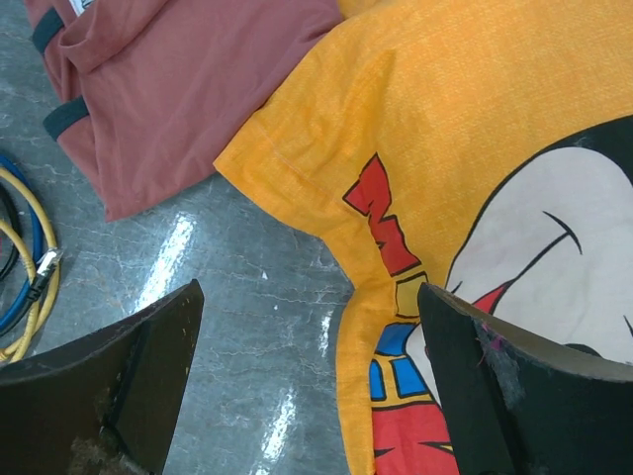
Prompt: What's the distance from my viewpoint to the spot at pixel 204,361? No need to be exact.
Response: 13 in

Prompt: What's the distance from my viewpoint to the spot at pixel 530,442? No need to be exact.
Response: 3 in

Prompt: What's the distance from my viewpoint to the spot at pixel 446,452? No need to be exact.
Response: 9 in

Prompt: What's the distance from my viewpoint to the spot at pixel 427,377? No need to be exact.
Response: 9 in

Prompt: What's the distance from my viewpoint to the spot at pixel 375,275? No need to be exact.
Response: 13 in

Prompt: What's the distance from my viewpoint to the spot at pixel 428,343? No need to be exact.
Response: 5 in

